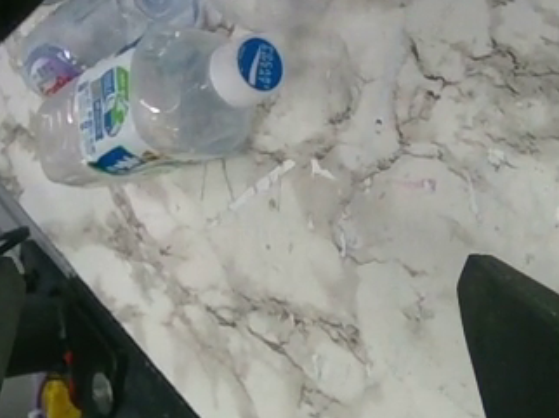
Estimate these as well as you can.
Operator: Is the white cap near (245, 66) small enough across to fit a 0.07 meters opening? True or false?
Robot: true
Operator: I want to know how far the white cap near (245, 66) is from the bottle near (153, 113). In m, please. Reply in plain English.
Robot: Straight-line distance, the white cap near (245, 66) to the bottle near (153, 113): 0.055 meters.
